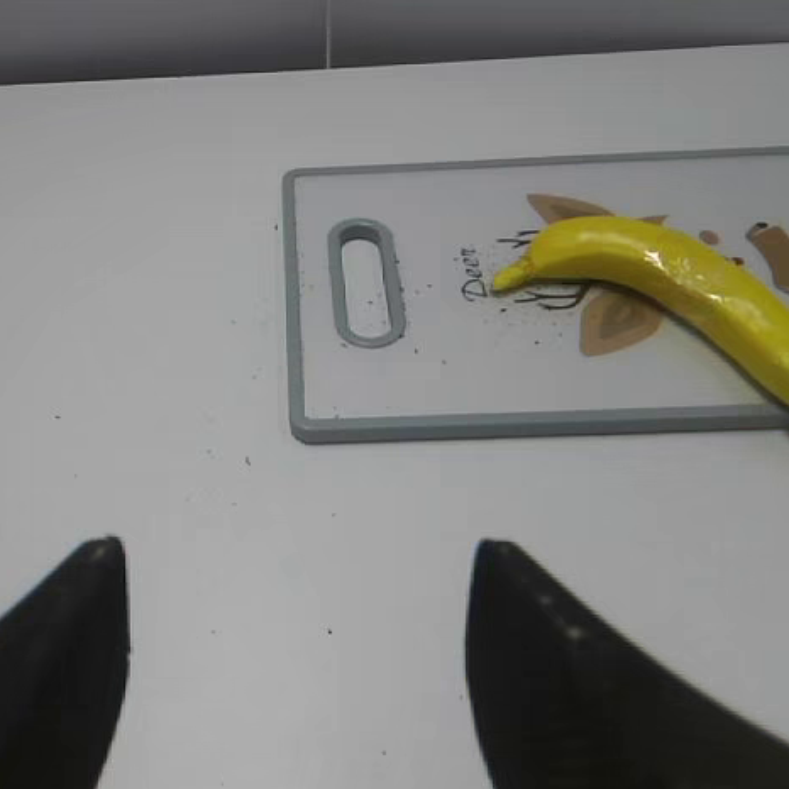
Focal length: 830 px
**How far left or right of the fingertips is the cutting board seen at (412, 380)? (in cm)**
right by 6.5

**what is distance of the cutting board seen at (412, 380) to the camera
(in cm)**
44.2

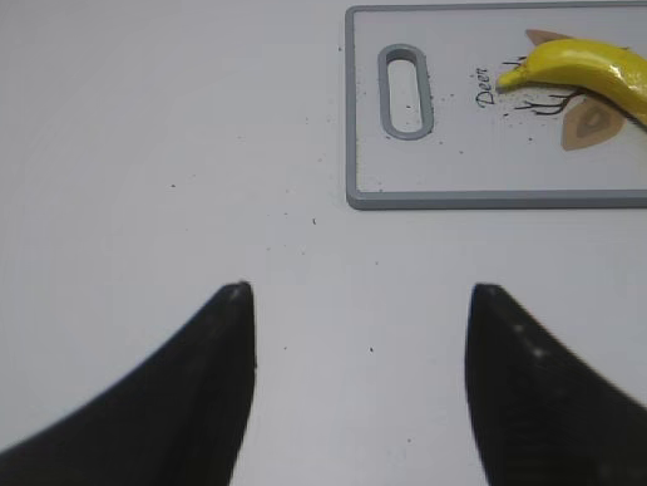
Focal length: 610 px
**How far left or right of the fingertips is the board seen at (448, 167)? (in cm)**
right by 6.7

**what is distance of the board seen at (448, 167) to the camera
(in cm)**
44.0

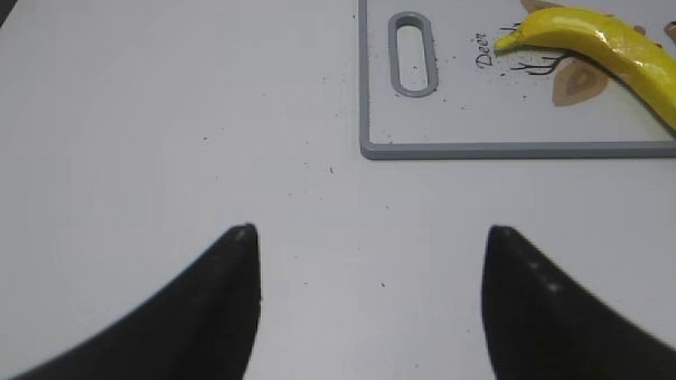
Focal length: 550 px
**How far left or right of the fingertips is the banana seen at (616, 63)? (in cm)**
right by 20.4

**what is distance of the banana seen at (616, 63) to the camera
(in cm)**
45.3

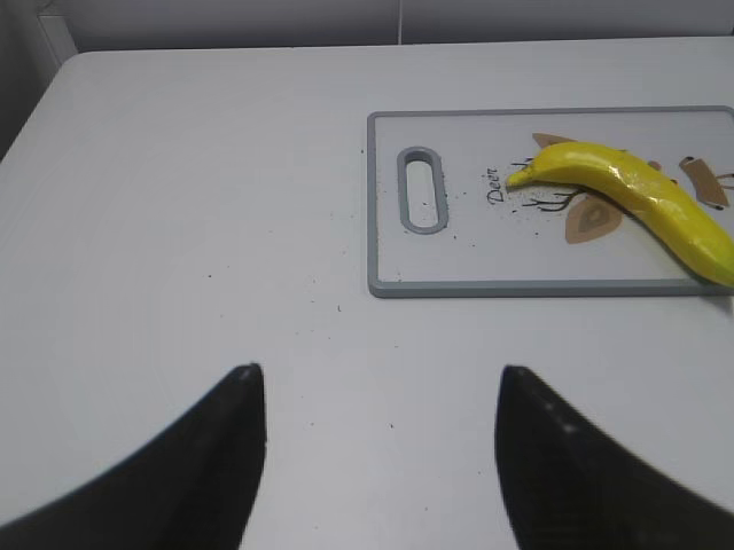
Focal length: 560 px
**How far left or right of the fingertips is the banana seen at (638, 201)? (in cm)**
right by 20.8

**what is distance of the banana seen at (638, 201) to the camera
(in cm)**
44.9

